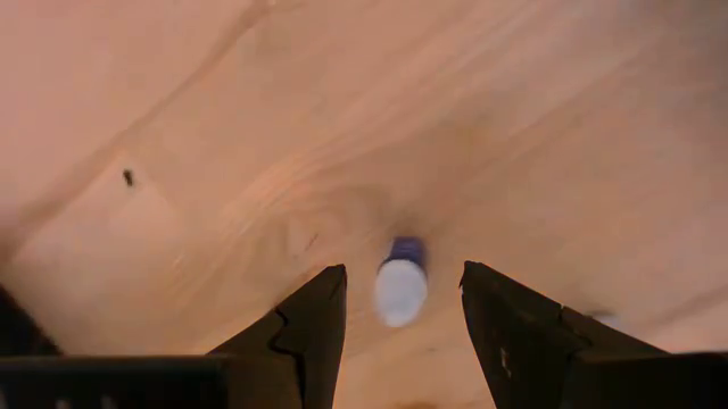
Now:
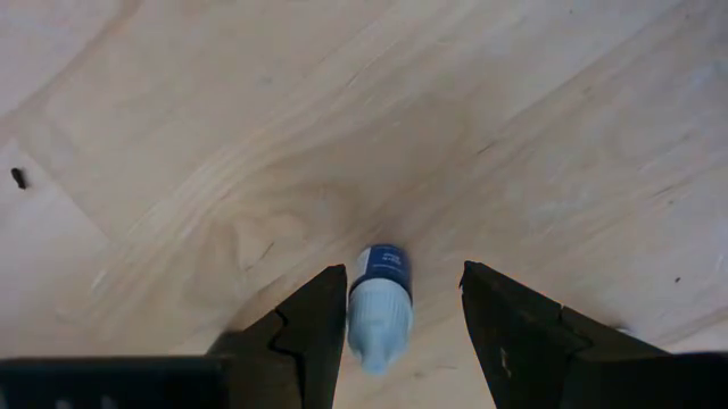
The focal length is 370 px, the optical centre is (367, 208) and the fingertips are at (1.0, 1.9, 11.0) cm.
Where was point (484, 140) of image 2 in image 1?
[490, 153]
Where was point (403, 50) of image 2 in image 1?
[426, 86]
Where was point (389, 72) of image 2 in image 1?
[415, 102]
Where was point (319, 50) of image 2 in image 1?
[360, 86]
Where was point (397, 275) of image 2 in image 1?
[417, 263]
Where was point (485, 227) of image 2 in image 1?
[490, 224]
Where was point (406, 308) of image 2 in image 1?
[423, 290]
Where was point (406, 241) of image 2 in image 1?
[427, 234]
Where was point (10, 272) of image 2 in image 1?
[113, 252]
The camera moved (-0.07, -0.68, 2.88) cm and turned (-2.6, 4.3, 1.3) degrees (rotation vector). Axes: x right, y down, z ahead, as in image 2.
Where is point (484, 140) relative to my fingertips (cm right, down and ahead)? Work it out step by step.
Same point in image 1: (490, 153)
Lens distortion: small
Corrected for the turn = (490, 153) rotated by (2.6, -4.3, -1.3) degrees = (459, 135)
Shift in x = 459 - 484 = -25 px
Pixels from centre = 459 - 367 = 92 px
Depth = (focal length · move right - pixels from centre · move ahead) / shift = (370 · (-0.07) - 92 · 2.88) / (-25) = (-25.9 - 264.96) / (-25) = -290.86 / (-25) = 11.6 cm
Right of the camera = (x - centre x) · depth / focal length = (484 - 367) · 11.6 / 370 = 3.7 cm
Down from the camera = (y - centre y) · depth / focal length = (140 - 208) · 11.6 / 370 = -2.1 cm
Offset = (right, down, depth) - fingertips = (3.7, -2.1, 11.6) - (1.0, 1.9, 11.0) = (2.7, -4.0, 0.6) cm
Between the fingers? no
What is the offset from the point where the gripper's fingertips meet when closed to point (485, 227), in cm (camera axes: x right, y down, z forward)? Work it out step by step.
Same point in image 1: (490, 224)
Lens distortion: small
Corrected for the turn = (490, 224) rotated by (2.6, -4.3, -1.3) degrees = (460, 205)
Shift in x = 460 - 485 = -25 px
Pixels from centre = 460 - 367 = 93 px
Depth = (focal length · move right - pixels from centre · move ahead) / shift = (370 · (-0.07) - 93 · 2.88) / (-25) = (-25.9 - 267.84) / (-25) = -293.74 / (-25) = 11.7 cm
Right of the camera = (x - centre x) · depth / focal length = (485 - 367) · 11.7 / 370 = 3.7 cm
Down from the camera = (y - centre y) · depth / focal length = (227 - 208) · 11.7 / 370 = 0.6 cm
Offset = (right, down, depth) - fingertips = (3.7, 0.6, 11.7) - (1.0, 1.9, 11.0) = (2.7, -1.3, 0.7) cm
Between the fingers? maybe
